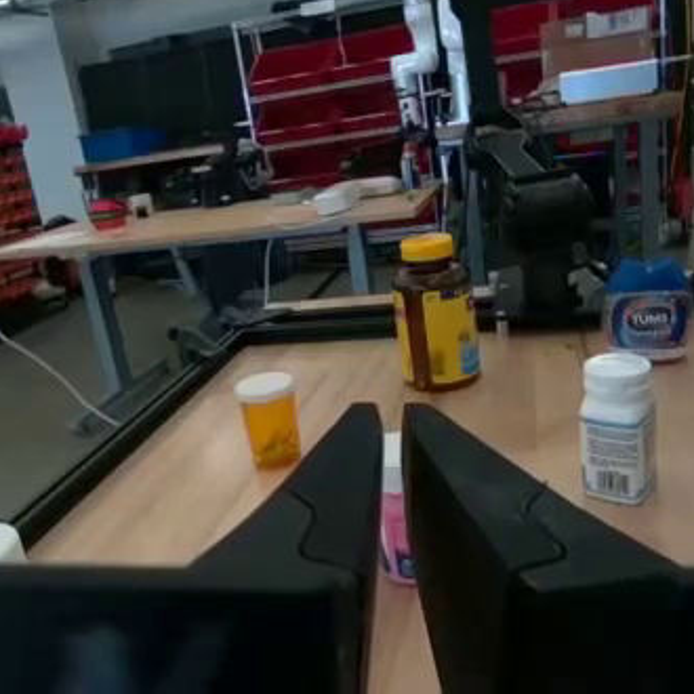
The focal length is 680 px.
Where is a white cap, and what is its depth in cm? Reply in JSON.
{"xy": [261, 388], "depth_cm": 52.1}
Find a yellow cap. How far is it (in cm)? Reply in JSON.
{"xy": [430, 249], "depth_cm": 61.7}
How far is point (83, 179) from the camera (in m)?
5.171
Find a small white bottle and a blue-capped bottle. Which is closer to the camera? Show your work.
Small white bottle: pixel (617, 375), depth ~ 40.8 cm
Blue-capped bottle: pixel (650, 295), depth ~ 59.3 cm
Depths: 40.8 < 59.3
Answer: small white bottle
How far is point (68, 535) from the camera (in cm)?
48.7
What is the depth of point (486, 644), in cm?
6.9
